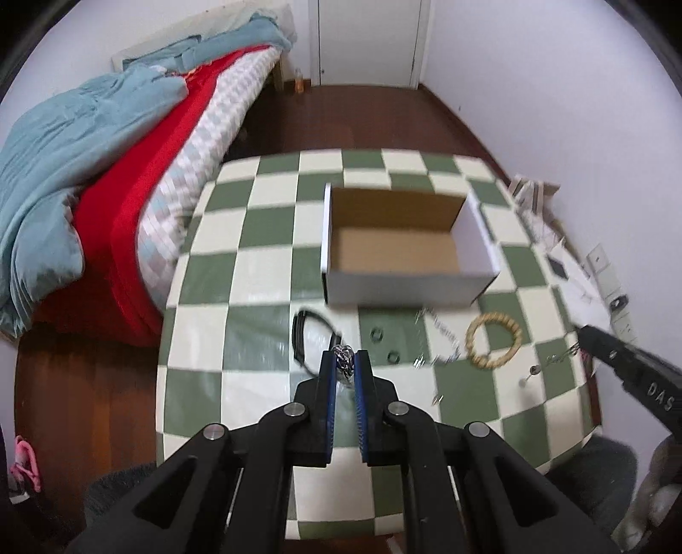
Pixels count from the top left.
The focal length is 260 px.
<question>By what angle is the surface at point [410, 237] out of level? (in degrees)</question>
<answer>3°</answer>
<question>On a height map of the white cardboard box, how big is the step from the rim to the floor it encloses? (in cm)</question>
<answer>6.9 cm</answer>
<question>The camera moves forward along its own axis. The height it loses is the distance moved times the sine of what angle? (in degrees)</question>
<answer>59°</answer>
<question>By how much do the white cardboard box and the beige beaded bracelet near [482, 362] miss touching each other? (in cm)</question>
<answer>1.8 cm</answer>
